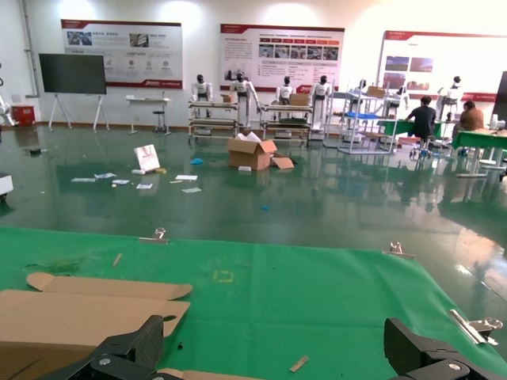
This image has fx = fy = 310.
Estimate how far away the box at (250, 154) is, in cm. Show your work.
True size ≈ 58.5 cm
Edge pixels: (229, 153), (270, 155)
Size in the image = √((270 − 229)² + (155 − 153)²) = 41 px
Distance from the camera = focal length × true size ÷ size in the image = 310 × 58.5 ÷ 41 = 442.3 cm
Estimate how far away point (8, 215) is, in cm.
267.0
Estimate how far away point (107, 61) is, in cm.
647.1
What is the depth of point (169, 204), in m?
3.210
